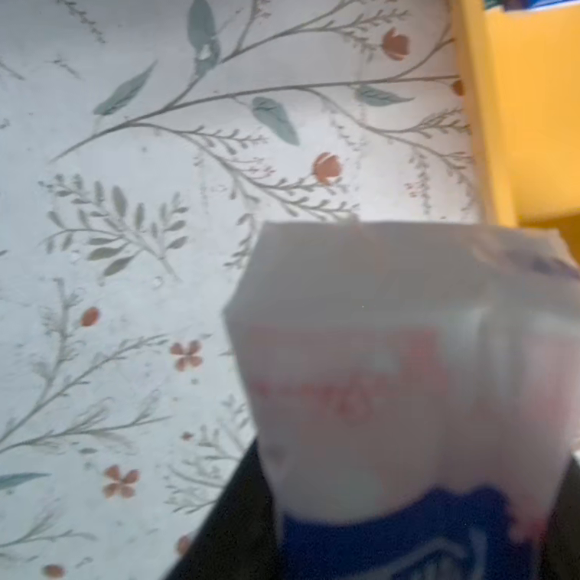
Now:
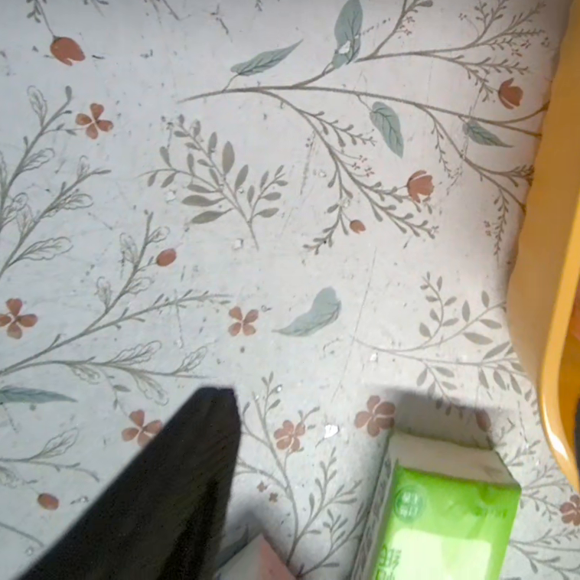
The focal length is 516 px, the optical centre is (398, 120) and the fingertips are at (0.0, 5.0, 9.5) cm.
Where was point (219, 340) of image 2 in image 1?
[169, 378]
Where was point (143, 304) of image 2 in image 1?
[82, 367]
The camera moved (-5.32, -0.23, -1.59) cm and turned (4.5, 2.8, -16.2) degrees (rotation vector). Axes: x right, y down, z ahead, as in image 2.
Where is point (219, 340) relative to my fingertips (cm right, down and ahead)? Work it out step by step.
Same point in image 1: (169, 378)
Lens distortion: small
With the camera's turn undone = (169, 378) rotated by (-4.5, -2.8, 16.2) degrees = (55, 354)
Shift in x = 55 - 219 = -164 px
Pixels from centre = 55 - 398 = -343 px
Depth = (focal length × move right - pixels from centre × move ahead) / shift = (516 × (-5.32) - (-343) × (-1.59)) / (-164) = (-2745.12 - 545.37) / (-164) = -3290.49 / (-164) = 20.1 cm
Right of the camera ≈ -7.0 cm
Down from the camera ≈ 8.0 cm
Offset = (right, down, depth) - fingertips = (-7.0, 8.0, 20.1) - (0.0, 5.0, 9.5) = (-7.0, 3.0, 10.6) cm
Is that point where the fingertips would close? no
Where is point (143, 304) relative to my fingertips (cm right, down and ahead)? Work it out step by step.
Same point in image 1: (82, 367)
Lens distortion: small
With the camera's turn undone = (82, 367) rotated by (-4.5, -2.8, 16.2) degrees = (-33, 317)
Shift in x = -33 - 143 = -176 px
Pixels from centre = -33 - 398 = -431 px
Depth = (focal length × move right - pixels from centre × move ahead) / shift = (516 × (-5.32) - (-431) × (-1.59)) / (-176) = (-2745.12 - 685.29) / (-176) = -3430.41 / (-176) = 19.5 cm
Right of the camera ≈ -9.7 cm
Down from the camera ≈ 6.5 cm
Offset = (right, down, depth) - fingertips = (-9.7, 6.5, 19.5) - (0.0, 5.0, 9.5) = (-9.7, 1.5, 10.0) cm
Is that point where the fingertips would close? no
